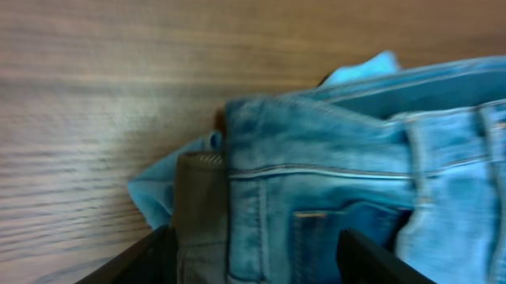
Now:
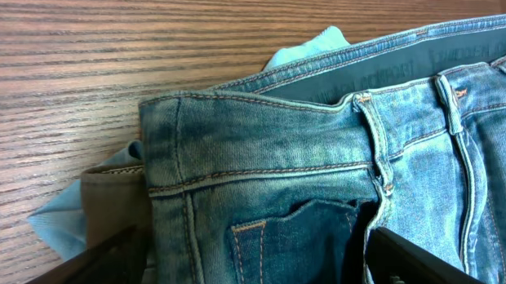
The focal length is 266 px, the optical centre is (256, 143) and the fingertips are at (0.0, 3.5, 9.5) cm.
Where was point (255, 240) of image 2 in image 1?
[312, 227]
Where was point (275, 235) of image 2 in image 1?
[328, 226]
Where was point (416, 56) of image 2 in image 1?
[462, 86]
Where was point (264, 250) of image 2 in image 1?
[319, 238]
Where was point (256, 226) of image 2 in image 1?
[314, 215]
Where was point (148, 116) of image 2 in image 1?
[235, 112]
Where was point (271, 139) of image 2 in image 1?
[331, 143]
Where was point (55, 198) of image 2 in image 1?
[147, 170]
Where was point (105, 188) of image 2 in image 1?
[194, 169]
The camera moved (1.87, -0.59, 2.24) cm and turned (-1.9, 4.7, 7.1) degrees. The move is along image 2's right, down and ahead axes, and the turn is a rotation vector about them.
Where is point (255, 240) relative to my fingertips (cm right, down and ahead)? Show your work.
In image 1: (312, 227)
Lens distortion: small
Without the rotation = (312, 227) rotated by (1.9, -4.7, -7.1) degrees = (298, 210)
Disparity in x = 298 - 255 = 43 px
Pixels from centre = 298 - 256 = 42 px
Depth = (focal length * move right - pixels from centre * move ahead) / disparity = (266 * 1.87 - 42 * 2.24) / 43 = (497.42 - 94.08) / 43 = 403.34 / 43 = 9.4 cm
Right of the camera = (x - centre x) * depth / focal length = (255 - 256) * 9.4 / 266 = 0.0 cm
Down from the camera = (y - centre y) * depth / focal length = (240 - 143) * 9.4 / 266 = 3.4 cm
Offset = (right, down, depth) - fingertips = (0.0, 3.4, 9.4) - (0.0, 3.5, 9.5) = (0.0, -0.1, -0.1) cm
Would the fingertips close on that exact spot? yes
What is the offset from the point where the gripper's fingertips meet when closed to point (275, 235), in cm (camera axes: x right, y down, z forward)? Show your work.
In image 1: (328, 226)
Lens distortion: small
Without the rotation = (328, 226) rotated by (1.9, -4.7, -7.1) degrees = (313, 207)
Disparity in x = 313 - 275 = 38 px
Pixels from centre = 313 - 256 = 57 px
Depth = (focal length * move right - pixels from centre * move ahead) / disparity = (266 * 1.87 - 57 * 2.24) / 38 = (497.42 - 127.68) / 38 = 369.74 / 38 = 9.7 cm
Right of the camera = (x - centre x) * depth / focal length = (275 - 256) * 9.7 / 266 = 0.7 cm
Down from the camera = (y - centre y) * depth / focal length = (235 - 143) * 9.7 / 266 = 3.4 cm
Offset = (right, down, depth) - fingertips = (0.7, 3.4, 9.7) - (0.0, 3.5, 9.5) = (0.7, -0.1, 0.2) cm
Would the fingertips close on that exact spot? yes
